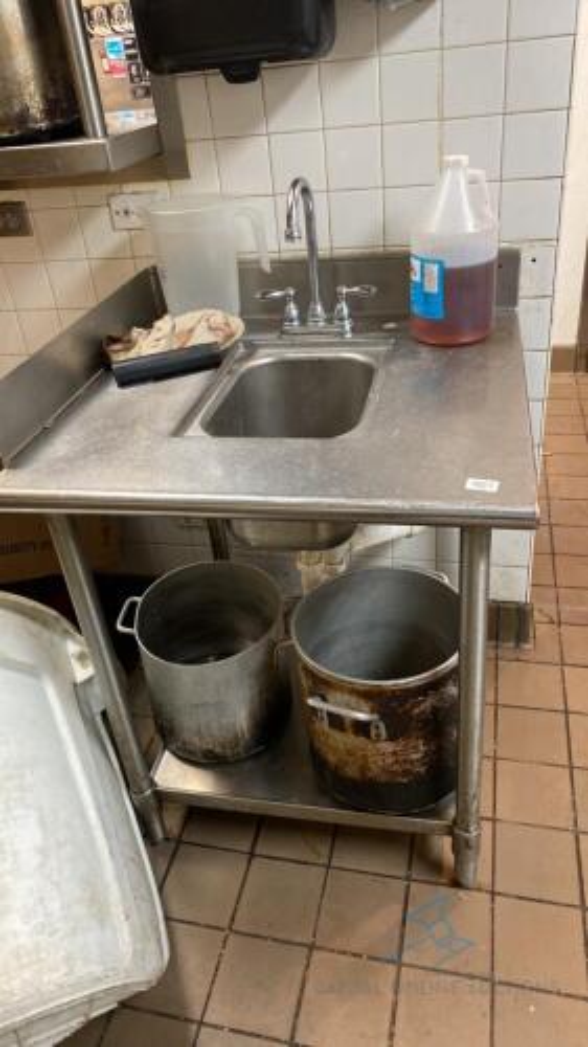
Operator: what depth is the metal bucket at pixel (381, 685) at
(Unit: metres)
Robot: About 1.862 m.
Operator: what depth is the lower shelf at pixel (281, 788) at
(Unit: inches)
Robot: About 82.8 in.
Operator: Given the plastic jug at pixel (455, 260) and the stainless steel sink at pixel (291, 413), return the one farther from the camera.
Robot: The stainless steel sink.
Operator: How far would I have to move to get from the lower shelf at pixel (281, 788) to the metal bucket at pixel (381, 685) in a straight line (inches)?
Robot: About 15.0 in.
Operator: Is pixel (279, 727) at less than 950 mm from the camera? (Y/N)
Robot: N.
